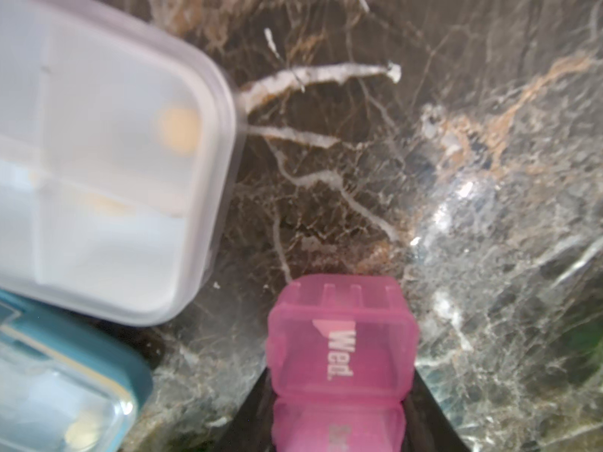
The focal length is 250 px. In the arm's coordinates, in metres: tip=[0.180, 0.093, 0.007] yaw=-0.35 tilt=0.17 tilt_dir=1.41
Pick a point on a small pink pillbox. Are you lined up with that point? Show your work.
Small pink pillbox: pixel (341, 336)
Going straight down, the gripper lands at: (341, 361)
Offset right in the picture ~ 0.000 m
Offset up in the picture ~ 0.030 m
Picture right, in the arm's axes = (cos(yaw), sin(yaw)) = (cos(-0.35), sin(-0.35)) = (0.939, -0.343)
Picture up, in the arm's axes = (-sin(yaw), cos(yaw)) = (0.343, 0.939)
Move = offset right * picture right + offset up * picture up = 0.000 * (0.939, -0.343) + 0.030 * (0.343, 0.939) = (0.010, 0.028) m
New position = tip + move = (0.180, 0.093) + (0.010, 0.028) = (0.190, 0.121) m
Distance to move = sqrt(0.010**2 + 0.028**2) = 0.030 m
Lined up (within 0.02 m)? 0.030 >= 0.02, so no
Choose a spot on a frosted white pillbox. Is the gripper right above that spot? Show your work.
Frosted white pillbox: pixel (96, 157)
Going straight down, the gripper lands at: (341, 361)
Offset right in the picture ~ -0.056 m
Offset up in the picture ~ 0.072 m
Picture right, in the arm's axes = (cos(yaw), sin(yaw)) = (cos(-0.35), sin(-0.35)) = (0.939, -0.343)
Picture up, in the arm's axes = (-sin(yaw), cos(yaw)) = (0.343, 0.939)
Move = offset right * picture right + offset up * picture up = -0.056 * (0.939, -0.343) + 0.072 * (0.343, 0.939) = (-0.028, 0.087) m
New position = tip + move = (0.180, 0.093) + (-0.028, 0.087) = (0.152, 0.180) m
Distance to move = sqrt((-0.028)**2 + 0.087**2) = 0.091 m
Lined up (within 0.02 m)? 0.091 >= 0.02, so no
